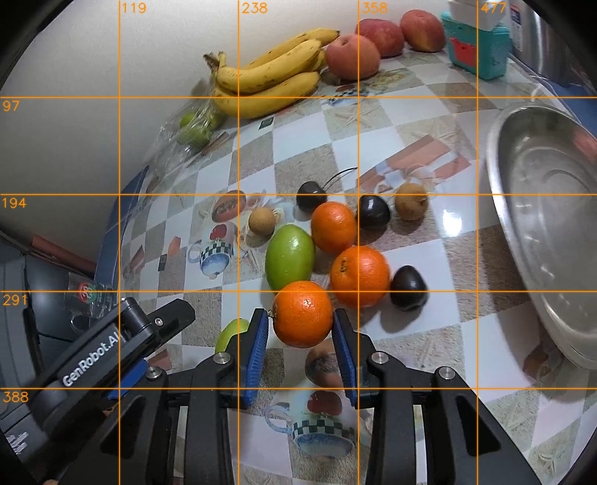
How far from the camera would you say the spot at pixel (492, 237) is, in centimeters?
12.2 centimetres
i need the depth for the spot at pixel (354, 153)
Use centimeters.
19.6 centimetres
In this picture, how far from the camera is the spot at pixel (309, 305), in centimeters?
11.4 centimetres
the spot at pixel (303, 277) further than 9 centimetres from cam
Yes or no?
yes
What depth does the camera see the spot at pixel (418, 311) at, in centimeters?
13.6 centimetres
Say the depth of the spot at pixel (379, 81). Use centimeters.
21.3 centimetres
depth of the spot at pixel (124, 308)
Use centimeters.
7.1 centimetres
